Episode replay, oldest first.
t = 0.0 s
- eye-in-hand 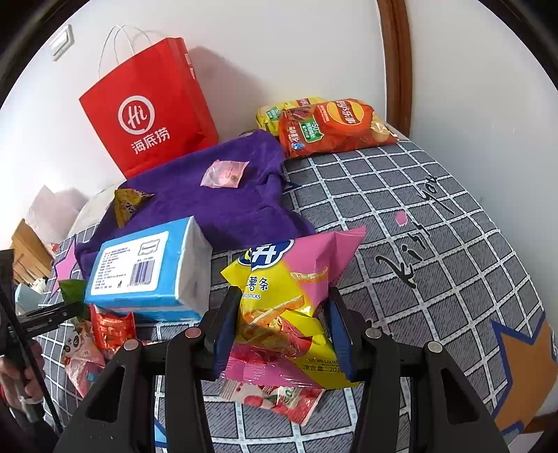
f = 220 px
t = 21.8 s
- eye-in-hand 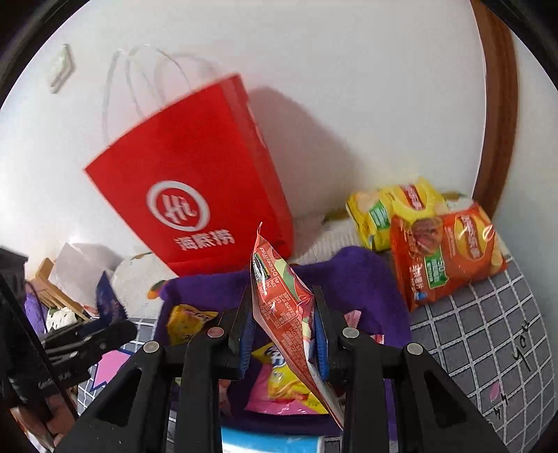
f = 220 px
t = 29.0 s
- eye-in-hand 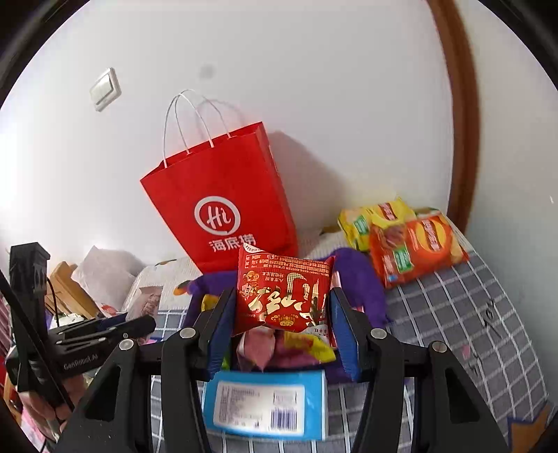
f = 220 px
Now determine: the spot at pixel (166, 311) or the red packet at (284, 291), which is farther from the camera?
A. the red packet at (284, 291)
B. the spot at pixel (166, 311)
B.
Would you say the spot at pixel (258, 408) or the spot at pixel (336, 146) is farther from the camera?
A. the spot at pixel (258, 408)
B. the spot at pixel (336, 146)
B.
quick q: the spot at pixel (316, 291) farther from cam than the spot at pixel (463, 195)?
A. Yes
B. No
B.
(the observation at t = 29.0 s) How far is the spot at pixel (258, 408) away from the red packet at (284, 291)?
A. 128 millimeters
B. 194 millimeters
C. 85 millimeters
B.
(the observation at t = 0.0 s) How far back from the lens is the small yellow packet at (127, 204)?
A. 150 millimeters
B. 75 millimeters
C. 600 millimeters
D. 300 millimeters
D.
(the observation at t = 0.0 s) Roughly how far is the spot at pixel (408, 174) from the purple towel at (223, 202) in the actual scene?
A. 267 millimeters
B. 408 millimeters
A.
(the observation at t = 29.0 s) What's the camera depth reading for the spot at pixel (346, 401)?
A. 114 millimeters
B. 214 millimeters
B.
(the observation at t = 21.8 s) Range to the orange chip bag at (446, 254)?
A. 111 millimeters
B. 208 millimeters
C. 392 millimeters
B.
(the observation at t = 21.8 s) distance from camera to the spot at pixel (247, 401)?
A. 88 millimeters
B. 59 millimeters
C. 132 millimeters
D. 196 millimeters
D.
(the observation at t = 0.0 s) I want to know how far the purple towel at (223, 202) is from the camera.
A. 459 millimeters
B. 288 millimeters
B.
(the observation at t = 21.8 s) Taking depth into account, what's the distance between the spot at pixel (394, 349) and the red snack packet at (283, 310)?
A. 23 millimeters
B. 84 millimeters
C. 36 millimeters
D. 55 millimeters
D.
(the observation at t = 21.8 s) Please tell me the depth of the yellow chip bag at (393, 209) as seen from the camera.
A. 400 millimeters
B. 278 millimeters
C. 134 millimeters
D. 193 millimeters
B.
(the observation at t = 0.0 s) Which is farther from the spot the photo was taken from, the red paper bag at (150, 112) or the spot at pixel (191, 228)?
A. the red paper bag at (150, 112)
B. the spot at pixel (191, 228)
A.
